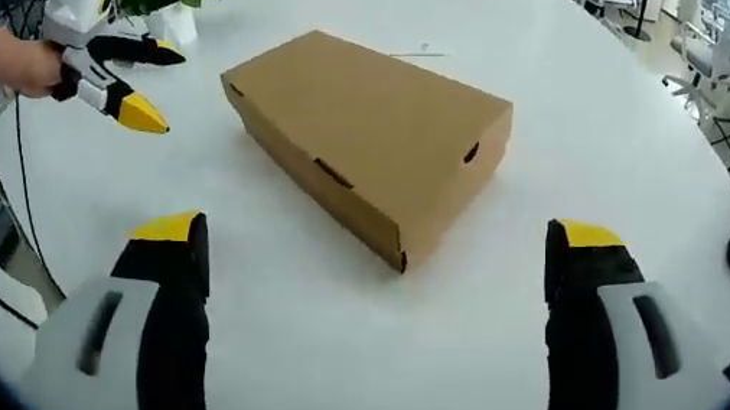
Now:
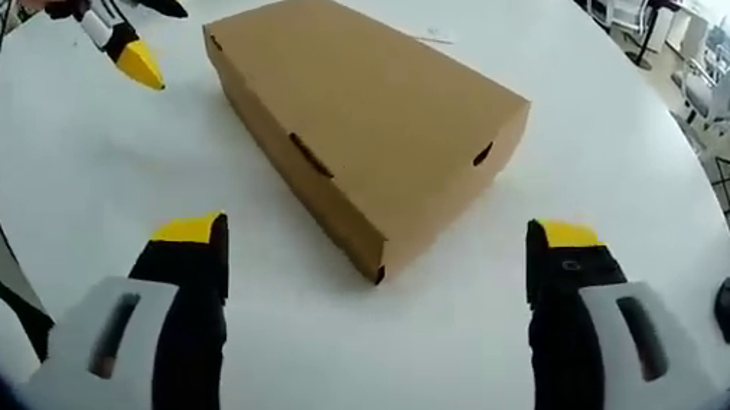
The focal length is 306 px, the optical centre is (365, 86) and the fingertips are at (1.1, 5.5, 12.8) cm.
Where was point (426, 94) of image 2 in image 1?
[421, 113]
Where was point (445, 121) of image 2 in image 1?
[438, 132]
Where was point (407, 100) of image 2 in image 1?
[406, 119]
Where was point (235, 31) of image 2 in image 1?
[251, 77]
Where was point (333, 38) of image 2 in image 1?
[338, 75]
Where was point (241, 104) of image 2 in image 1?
[266, 140]
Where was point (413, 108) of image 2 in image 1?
[411, 126]
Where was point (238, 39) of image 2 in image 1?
[256, 86]
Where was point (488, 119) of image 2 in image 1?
[475, 126]
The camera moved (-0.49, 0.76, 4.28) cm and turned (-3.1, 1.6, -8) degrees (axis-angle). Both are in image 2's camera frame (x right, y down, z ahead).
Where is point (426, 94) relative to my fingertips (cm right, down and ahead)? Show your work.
Same point in image 1: (421, 113)
Lens distortion: small
With the camera's turn undone = (421, 113) rotated by (3.1, -1.6, 8) degrees = (409, 103)
Shift in x = 409 - 426 = -17 px
Pixels from centre = 409 - 365 = 44 px
Depth = (focal length · move right - pixels from centre · move ahead) / shift = (306 · (-0.49) - 44 · 4.28) / (-17) = (-149.94 - 188.32) / (-17) = -338.26 / (-17) = 19.9 cm
Right of the camera = (x - centre x) · depth / focal length = (426 - 365) · 19.9 / 306 = 4.0 cm
Down from the camera = (y - centre y) · depth / focal length = (94 - 86) · 19.9 / 306 = 0.5 cm
From the fingertips = (right, down, depth) - fingertips = (4.0, 0.5, 19.9) - (1.1, 5.5, 12.8) = (2.9, -5.0, 7.1) cm
Between the fingers? no
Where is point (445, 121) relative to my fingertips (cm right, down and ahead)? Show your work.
Same point in image 1: (438, 132)
Lens distortion: small
With the camera's turn undone = (438, 132) rotated by (3.1, -1.6, 8) degrees = (423, 124)
Shift in x = 423 - 445 = -22 px
Pixels from centre = 423 - 365 = 58 px
Depth = (focal length · move right - pixels from centre · move ahead) / shift = (306 · (-0.49) - 58 · 4.28) / (-22) = (-149.94 - 248.24) / (-22) = -398.18 / (-22) = 18.1 cm
Right of the camera = (x - centre x) · depth / focal length = (445 - 365) · 18.1 / 306 = 4.7 cm
Down from the camera = (y - centre y) · depth / focal length = (121 - 86) · 18.1 / 306 = 2.1 cm
From the fingertips = (right, down, depth) - fingertips = (4.7, 2.1, 18.1) - (1.1, 5.5, 12.8) = (3.6, -3.4, 5.3) cm
Between the fingers? no
